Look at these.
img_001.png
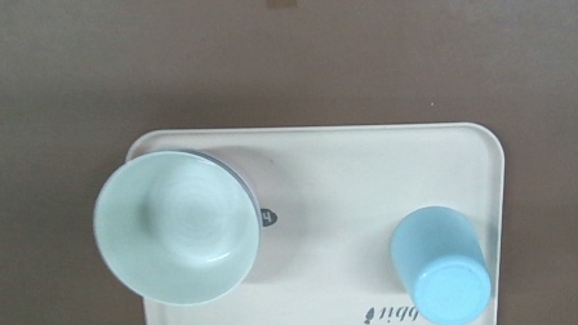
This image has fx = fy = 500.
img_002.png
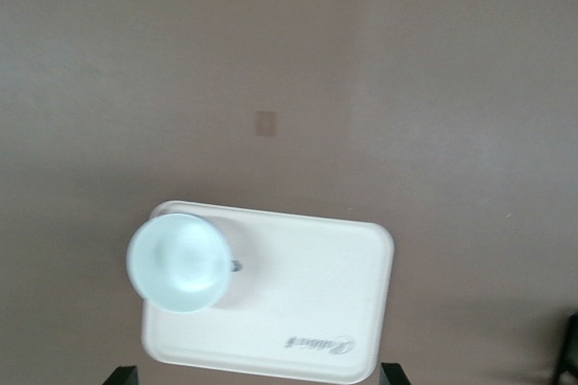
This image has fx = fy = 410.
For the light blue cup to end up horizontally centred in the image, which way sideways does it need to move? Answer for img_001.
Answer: left
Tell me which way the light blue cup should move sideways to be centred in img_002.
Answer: right
